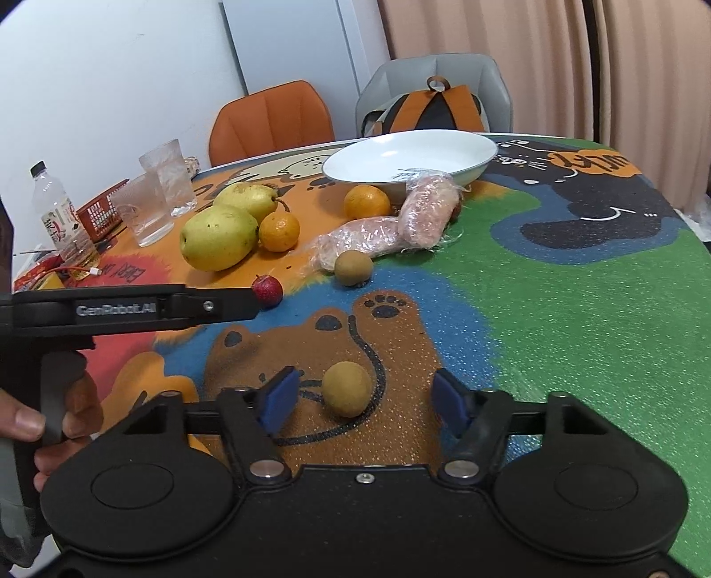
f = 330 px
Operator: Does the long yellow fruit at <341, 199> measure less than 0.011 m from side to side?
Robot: I can't tell, because I don't see any long yellow fruit.
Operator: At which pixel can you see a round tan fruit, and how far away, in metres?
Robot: <346, 388>, 0.157 m
